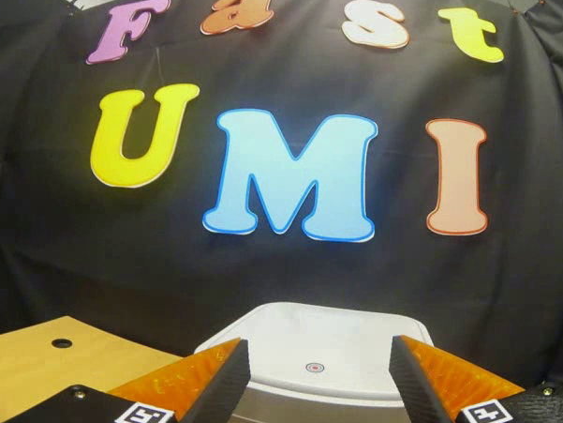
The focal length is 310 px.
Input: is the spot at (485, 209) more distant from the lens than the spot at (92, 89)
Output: Nope.
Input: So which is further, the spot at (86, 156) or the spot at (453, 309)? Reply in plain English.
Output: Given the spot at (86, 156) and the spot at (453, 309), the farther one from the lens is the spot at (86, 156).
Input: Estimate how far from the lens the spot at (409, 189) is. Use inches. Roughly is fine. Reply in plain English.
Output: The spot at (409, 189) is at a depth of 23 inches.
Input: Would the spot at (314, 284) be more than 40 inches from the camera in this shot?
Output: Nope.
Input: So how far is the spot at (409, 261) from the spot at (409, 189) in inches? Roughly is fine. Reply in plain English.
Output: Taking depth into account, the spot at (409, 261) and the spot at (409, 189) are 7 inches apart.
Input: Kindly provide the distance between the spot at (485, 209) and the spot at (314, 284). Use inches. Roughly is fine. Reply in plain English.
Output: A straight line from the spot at (485, 209) to the spot at (314, 284) would be 17 inches long.
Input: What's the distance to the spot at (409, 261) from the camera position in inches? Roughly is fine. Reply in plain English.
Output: The spot at (409, 261) appears at a camera distance of 22 inches.
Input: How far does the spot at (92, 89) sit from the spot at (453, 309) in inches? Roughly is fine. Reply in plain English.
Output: The spot at (453, 309) and the spot at (92, 89) are 45 inches apart.
